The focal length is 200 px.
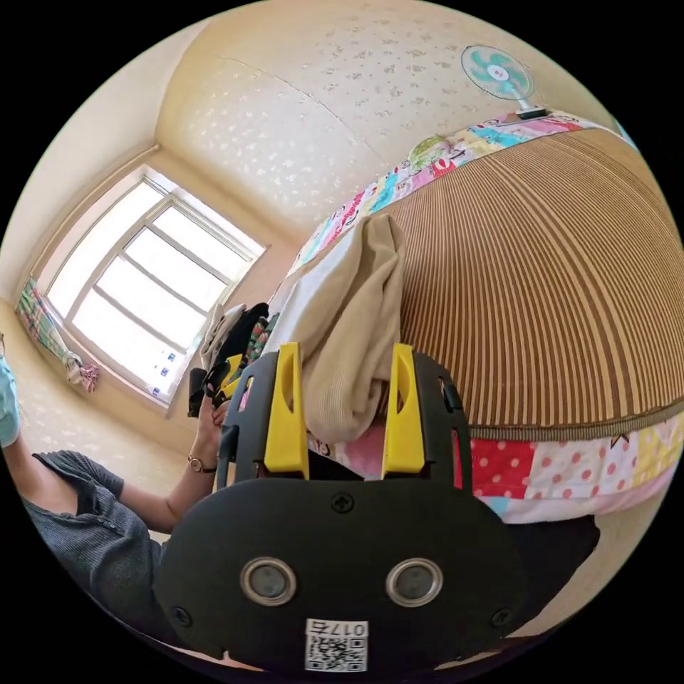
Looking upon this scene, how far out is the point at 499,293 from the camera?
187 millimetres

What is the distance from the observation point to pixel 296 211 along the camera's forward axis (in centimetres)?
157.6

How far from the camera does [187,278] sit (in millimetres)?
1483

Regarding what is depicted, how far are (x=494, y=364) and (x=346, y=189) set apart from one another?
1657mm

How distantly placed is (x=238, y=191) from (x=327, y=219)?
0.998 metres

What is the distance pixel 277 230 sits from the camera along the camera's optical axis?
181.2cm

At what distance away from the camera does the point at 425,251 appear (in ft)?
1.116

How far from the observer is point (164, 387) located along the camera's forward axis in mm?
1253

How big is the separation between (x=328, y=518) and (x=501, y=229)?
0.394m

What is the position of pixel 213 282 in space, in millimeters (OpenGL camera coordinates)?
(-1216, 635, -1632)

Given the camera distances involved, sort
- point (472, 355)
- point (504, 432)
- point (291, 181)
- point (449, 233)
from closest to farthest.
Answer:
point (504, 432) < point (472, 355) < point (449, 233) < point (291, 181)

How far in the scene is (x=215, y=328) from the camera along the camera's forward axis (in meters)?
0.665

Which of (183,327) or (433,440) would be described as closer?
(433,440)

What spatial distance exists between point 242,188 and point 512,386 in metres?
2.313

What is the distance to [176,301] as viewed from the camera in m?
1.418

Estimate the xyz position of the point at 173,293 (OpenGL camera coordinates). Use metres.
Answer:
(-1.506, 0.494, -1.393)

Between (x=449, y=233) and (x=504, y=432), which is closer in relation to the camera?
(x=504, y=432)

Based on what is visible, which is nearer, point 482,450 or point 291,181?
point 482,450

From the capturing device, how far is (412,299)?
0.974ft

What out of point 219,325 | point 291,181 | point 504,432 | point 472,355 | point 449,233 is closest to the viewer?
point 504,432

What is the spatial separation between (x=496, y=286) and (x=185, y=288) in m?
2.121

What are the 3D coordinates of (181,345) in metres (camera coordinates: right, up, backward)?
(-1.388, 0.030, -1.422)

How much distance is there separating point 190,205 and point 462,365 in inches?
100.15
